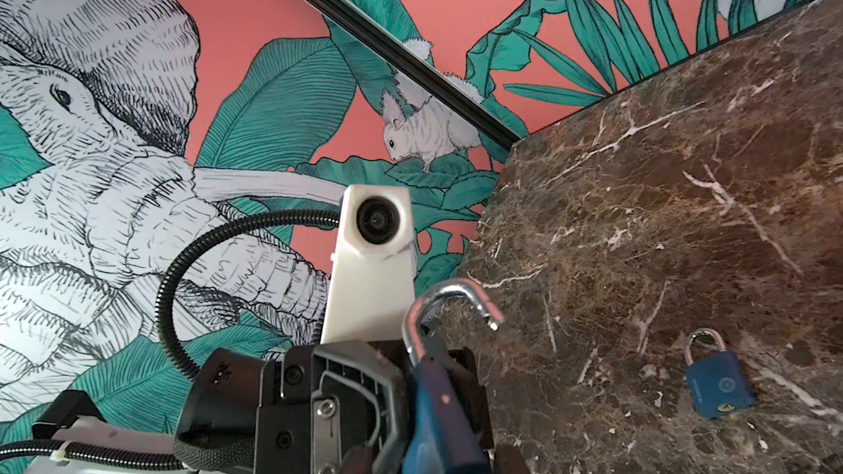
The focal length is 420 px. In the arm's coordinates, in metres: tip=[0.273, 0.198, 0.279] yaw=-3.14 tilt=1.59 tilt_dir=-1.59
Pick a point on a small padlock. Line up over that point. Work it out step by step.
Small padlock: at (721, 391)
Spot straight below the gripper: (429, 470)
Gap right in the image: about 0.017 m
Gap up in the image: about 0.155 m
Image right, in the arm's axes = (cos(yaw), sin(yaw)) = (cos(-3.14), sin(-3.14)) = (-1.000, -0.002)
Image up, in the arm's axes = (-sin(yaw), cos(yaw)) = (0.002, -1.000)
Move = gap right * image right + gap up * image up = 0.017 * (-1.000, -0.002) + 0.155 * (0.002, -1.000) = (-0.017, -0.155) m
Goal = tip + move = (0.273, 0.198) + (-0.017, -0.155) = (0.256, 0.043) m
Distance to move = sqrt((-0.017)^2 + (-0.155)^2) = 0.156 m
Already lined up (within 0.02 m)? 0.156 >= 0.02, so no
